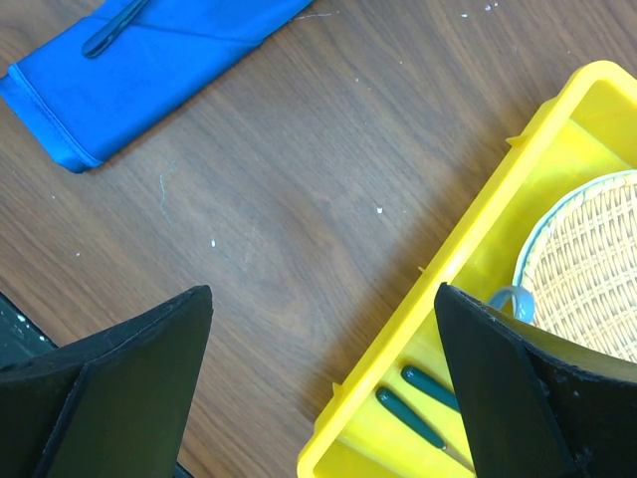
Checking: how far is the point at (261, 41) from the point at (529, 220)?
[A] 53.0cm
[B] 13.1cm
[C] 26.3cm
C

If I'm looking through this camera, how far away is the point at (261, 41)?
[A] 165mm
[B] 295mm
B

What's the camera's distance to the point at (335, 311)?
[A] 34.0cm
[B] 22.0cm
A

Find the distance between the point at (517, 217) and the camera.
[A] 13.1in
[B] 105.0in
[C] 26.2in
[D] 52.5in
A

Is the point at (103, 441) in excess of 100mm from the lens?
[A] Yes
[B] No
B

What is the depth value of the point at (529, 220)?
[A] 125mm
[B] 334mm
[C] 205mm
B

